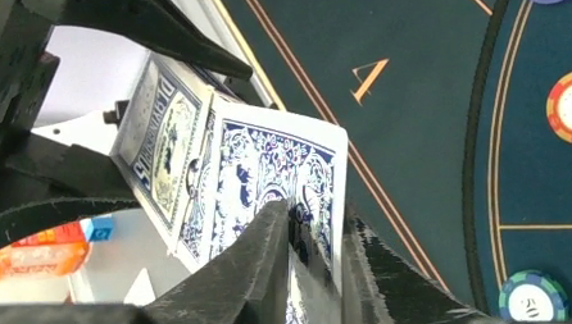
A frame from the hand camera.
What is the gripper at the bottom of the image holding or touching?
A playing-card item with an ornate blue-and-white design.

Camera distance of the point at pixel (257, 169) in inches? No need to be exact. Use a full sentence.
The range from the camera to the point at pixel (257, 169) is 7 inches.

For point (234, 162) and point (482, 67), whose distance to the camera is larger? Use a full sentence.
In terms of distance to the camera, between point (234, 162) and point (482, 67) the larger belongs to point (482, 67).

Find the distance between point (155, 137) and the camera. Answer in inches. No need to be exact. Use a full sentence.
The range from the camera to point (155, 137) is 9 inches.

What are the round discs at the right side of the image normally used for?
They are normally used as betting tokens in games such as poker.

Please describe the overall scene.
Dark gripper fingers are positioned around an item with ornate blue-and-white designs, above a dark table surface marked with tan lines. Round chips with coloured edges lie on the right side of the surface. At the left, beyond the table, there is a pale area with a bright orange item near the lower edge.

